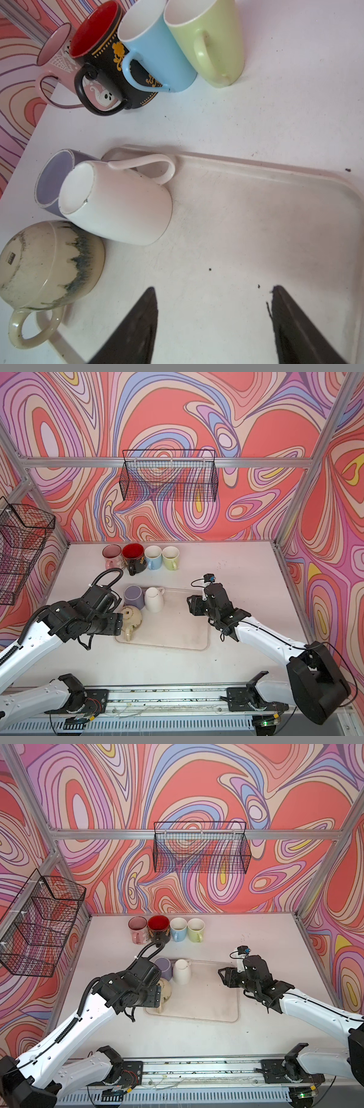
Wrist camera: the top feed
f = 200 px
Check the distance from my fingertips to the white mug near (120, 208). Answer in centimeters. about 15 centimeters
